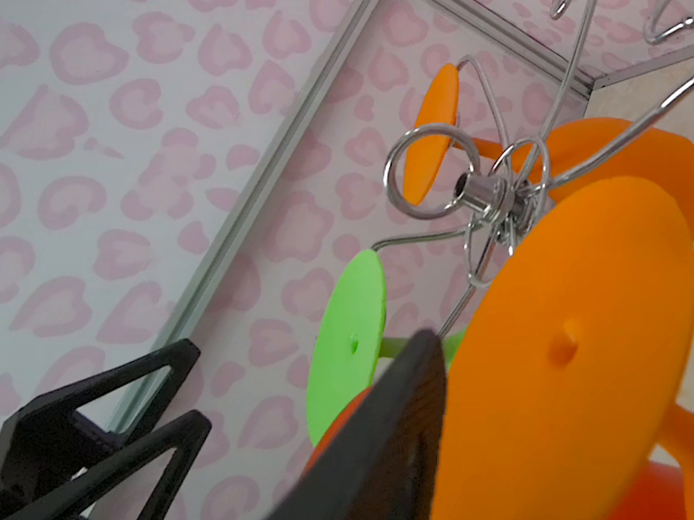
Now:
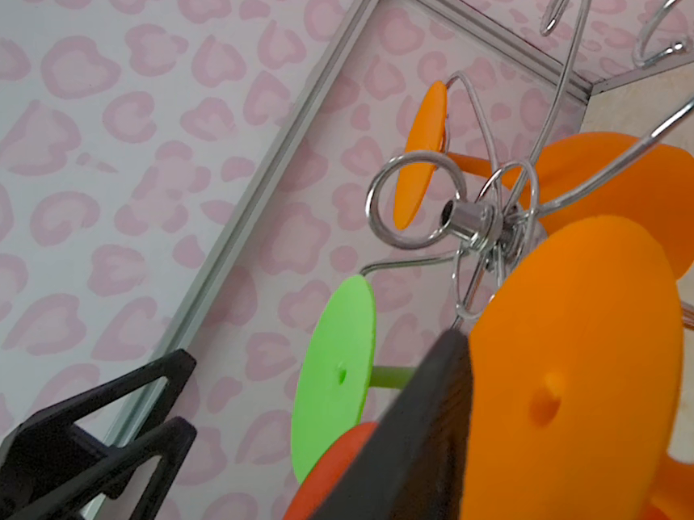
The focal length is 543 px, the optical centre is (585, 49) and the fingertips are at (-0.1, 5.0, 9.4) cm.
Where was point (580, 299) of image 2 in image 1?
[595, 252]
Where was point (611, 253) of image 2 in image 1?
[628, 208]
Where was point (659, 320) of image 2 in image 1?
[675, 271]
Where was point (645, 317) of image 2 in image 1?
[662, 268]
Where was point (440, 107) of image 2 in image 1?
[452, 87]
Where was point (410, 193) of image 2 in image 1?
[425, 165]
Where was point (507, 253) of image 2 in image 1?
[519, 225]
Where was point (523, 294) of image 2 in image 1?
[539, 253]
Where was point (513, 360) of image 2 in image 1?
[530, 313]
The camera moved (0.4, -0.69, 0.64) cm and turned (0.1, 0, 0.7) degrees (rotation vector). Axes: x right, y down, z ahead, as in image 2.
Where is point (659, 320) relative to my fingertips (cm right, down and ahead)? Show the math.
Match in image 1: (675, 271)
Lens distortion: small
Without the rotation = (675, 271) rotated by (-0.1, 0, -0.7) degrees = (678, 271)
Disparity in y = 271 - 320 = -49 px
Pixels from centre = 271 - 49 = 222 px
Depth = (focal length * move down - pixels from centre * move ahead) / disparity = (543 * (-0.69) - 222 * 0.64) / (-49) = (-374.67 - 142.08) / (-49) = -516.75 / (-49) = 10.5 cm
Right of the camera ~ 1.4 cm
Down from the camera ~ 4.9 cm
Offset = (right, down, depth) - fingertips = (1.4, 4.9, 10.5) - (-0.1, 5.0, 9.4) = (1.5, -0.1, 1.1) cm
If I closed now, would that point be between the fingertips? maybe
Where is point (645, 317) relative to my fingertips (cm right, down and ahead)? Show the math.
Match in image 1: (662, 268)
Lens distortion: small
Without the rotation = (662, 268) rotated by (-0.1, 0, -0.7) degrees = (665, 268)
Disparity in y = 268 - 317 = -49 px
Pixels from centre = 268 - 49 = 219 px
Depth = (focal length * move down - pixels from centre * move ahead) / disparity = (543 * (-0.69) - 219 * 0.64) / (-49) = (-374.67 - 140.16) / (-49) = -514.83 / (-49) = 10.5 cm
Right of the camera ~ 1.2 cm
Down from the camera ~ 4.9 cm
Offset = (right, down, depth) - fingertips = (1.2, 4.9, 10.5) - (-0.1, 5.0, 9.4) = (1.3, -0.1, 1.1) cm
If I closed now, would that point be between the fingertips? maybe
